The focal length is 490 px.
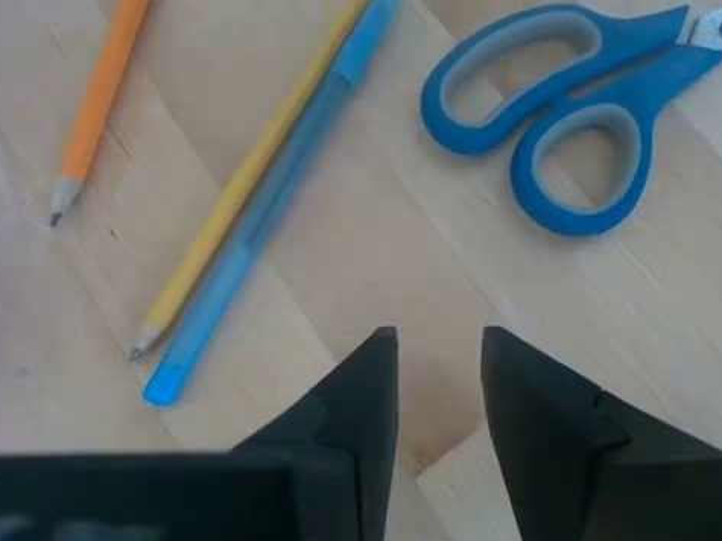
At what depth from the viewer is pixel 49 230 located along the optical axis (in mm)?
148

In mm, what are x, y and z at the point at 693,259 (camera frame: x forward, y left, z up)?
(138, -99, 3)

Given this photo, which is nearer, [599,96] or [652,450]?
[652,450]

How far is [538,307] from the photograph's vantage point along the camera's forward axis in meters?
0.14

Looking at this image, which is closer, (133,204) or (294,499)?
(294,499)

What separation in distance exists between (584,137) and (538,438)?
0.356 feet

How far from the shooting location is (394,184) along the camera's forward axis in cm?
14.8

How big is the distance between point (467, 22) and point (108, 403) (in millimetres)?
158

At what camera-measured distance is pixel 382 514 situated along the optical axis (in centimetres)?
8.3

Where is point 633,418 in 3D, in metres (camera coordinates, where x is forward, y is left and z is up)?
(0.063, -0.036, -0.020)

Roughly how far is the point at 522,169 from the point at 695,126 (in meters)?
0.07

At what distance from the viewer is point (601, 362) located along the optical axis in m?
0.13

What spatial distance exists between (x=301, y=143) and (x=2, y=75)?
99 millimetres

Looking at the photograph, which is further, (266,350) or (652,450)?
(266,350)

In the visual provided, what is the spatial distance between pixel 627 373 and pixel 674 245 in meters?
0.04

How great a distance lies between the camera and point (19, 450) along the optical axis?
0.434 ft

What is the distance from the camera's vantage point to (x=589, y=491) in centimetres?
6.1

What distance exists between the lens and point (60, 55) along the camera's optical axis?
16.5 centimetres

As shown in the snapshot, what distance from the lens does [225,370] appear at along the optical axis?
0.14 metres

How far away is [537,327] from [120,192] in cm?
12.7

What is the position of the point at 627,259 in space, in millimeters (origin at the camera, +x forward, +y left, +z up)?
(139, -78, 3)
